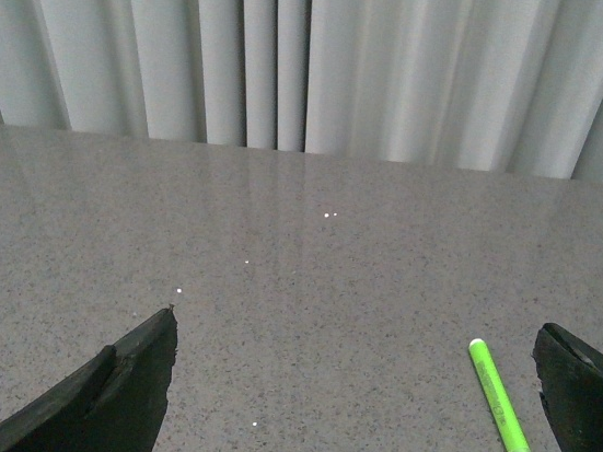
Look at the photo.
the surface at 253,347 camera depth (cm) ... 37
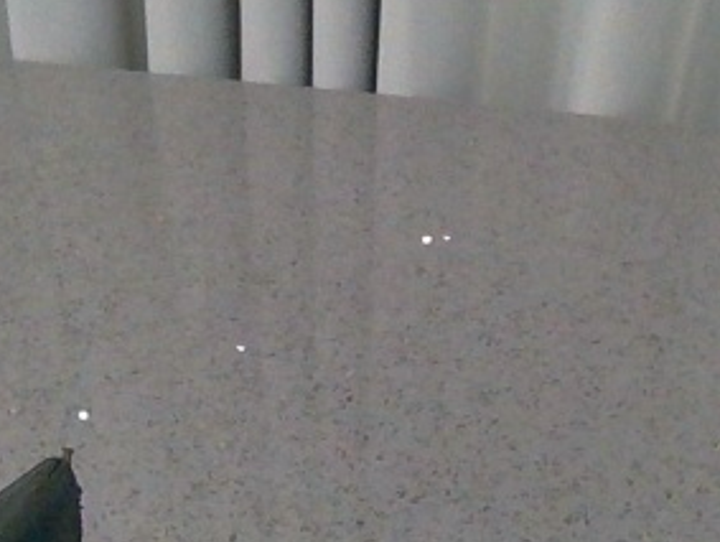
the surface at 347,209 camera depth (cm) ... 59
